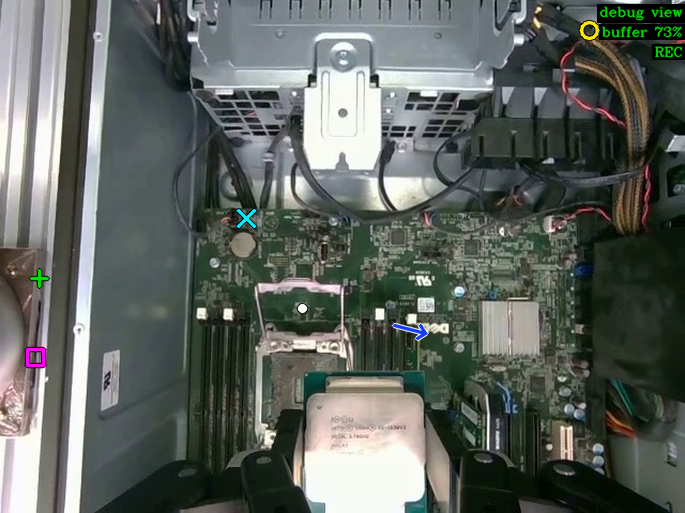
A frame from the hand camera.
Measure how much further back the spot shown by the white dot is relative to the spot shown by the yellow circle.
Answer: 9.4 centimetres
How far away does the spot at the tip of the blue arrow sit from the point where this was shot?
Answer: 33.3 centimetres
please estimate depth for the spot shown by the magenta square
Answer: 35.9 centimetres
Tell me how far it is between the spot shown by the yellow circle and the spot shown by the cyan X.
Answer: 26.0 centimetres
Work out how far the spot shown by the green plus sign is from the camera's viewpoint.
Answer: 35.7 centimetres
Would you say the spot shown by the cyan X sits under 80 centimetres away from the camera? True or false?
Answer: true
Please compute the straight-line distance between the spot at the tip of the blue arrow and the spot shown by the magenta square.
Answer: 32.9 centimetres
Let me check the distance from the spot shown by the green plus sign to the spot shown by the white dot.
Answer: 22.8 centimetres
